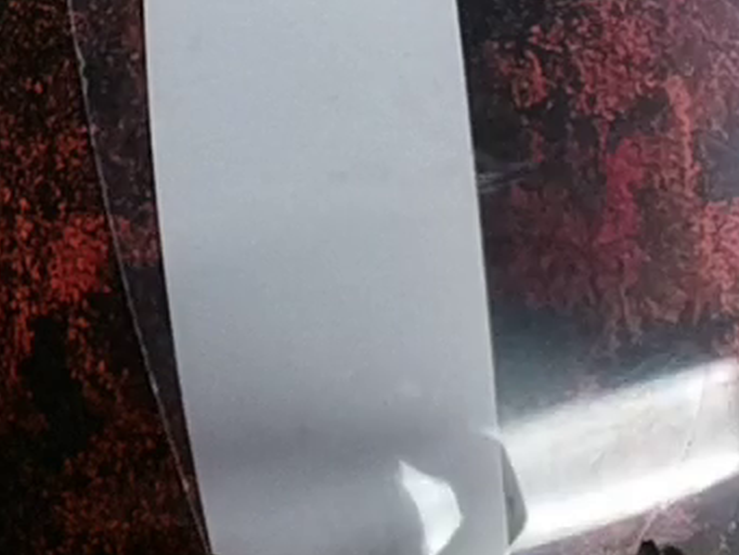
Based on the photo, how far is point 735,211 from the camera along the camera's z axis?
0.147m

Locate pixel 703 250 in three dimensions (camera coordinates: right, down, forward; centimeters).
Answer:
(6.9, -0.5, 14.3)

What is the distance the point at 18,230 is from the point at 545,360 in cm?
8.7

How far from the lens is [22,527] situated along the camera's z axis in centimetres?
9.2

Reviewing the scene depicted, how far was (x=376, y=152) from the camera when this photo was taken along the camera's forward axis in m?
0.111

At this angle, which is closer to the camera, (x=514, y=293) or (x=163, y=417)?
(x=163, y=417)

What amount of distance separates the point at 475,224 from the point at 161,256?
0.050 meters

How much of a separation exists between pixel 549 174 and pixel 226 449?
0.229 ft

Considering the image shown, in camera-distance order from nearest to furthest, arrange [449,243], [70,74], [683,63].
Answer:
[70,74] < [449,243] < [683,63]

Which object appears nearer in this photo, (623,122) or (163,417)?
(163,417)

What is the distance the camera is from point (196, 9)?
9.9 cm

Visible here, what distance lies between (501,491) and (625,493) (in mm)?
30

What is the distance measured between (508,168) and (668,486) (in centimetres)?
7.5

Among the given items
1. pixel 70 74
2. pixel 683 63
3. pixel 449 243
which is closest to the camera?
pixel 70 74

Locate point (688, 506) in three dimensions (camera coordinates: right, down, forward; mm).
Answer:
(67, 50, 144)

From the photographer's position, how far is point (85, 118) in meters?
0.095

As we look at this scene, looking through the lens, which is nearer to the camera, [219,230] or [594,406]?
[219,230]

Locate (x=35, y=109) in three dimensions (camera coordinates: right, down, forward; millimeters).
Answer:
(-45, -22, 92)

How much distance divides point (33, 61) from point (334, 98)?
44mm

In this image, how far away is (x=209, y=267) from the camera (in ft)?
0.335

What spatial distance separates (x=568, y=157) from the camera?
127 mm

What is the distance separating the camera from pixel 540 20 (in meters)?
0.123

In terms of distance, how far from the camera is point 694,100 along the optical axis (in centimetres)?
14.0
